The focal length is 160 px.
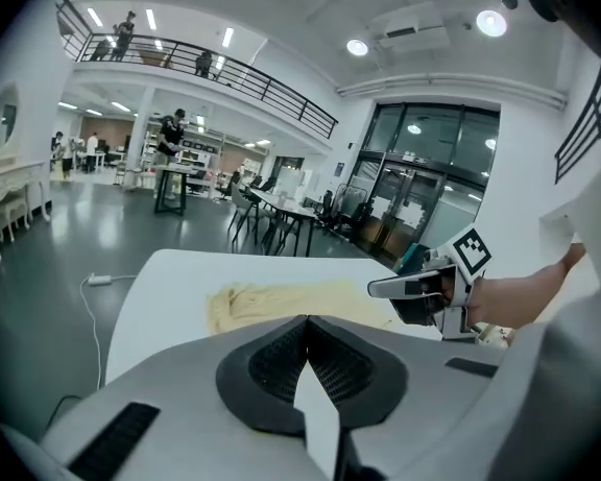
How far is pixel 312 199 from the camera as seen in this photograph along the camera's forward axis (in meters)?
5.29

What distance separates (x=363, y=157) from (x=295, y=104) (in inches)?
104.16

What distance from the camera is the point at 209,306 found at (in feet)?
0.97

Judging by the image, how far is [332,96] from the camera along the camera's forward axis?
14.072ft

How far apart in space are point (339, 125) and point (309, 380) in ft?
20.87

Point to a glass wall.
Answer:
[429,170]

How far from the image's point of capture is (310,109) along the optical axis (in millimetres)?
4153

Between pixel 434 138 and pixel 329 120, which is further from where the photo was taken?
pixel 329 120

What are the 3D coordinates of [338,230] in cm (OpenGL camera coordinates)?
(117.5, 32.2, -477.1)

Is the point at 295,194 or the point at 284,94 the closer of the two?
the point at 284,94

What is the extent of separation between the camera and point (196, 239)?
191.7 cm

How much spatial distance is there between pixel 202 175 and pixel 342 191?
4.28 meters

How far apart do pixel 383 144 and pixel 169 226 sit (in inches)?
217.38

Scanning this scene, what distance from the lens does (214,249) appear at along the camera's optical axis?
1.86 metres

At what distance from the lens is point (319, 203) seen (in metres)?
4.81

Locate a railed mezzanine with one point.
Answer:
[210,61]

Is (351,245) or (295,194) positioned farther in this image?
(295,194)

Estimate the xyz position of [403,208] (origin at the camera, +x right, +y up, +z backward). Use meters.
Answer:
(2.517, 0.792, -3.401)

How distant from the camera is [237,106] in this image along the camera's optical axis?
10.287 ft
